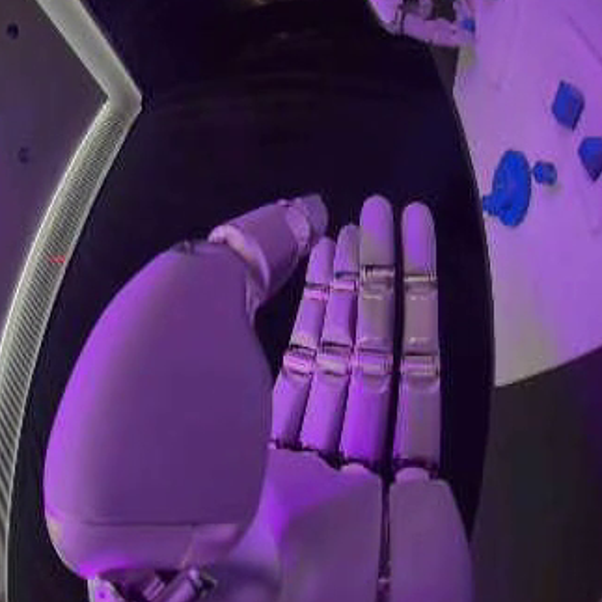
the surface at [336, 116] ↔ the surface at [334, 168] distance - 20.6 cm.
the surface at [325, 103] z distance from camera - 84.6 cm.
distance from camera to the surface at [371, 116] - 77.1 cm.
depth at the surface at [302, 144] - 81.1 cm.
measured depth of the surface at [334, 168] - 74.9 cm.
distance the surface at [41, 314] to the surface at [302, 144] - 142.0 cm.
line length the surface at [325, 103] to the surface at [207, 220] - 56.7 cm.
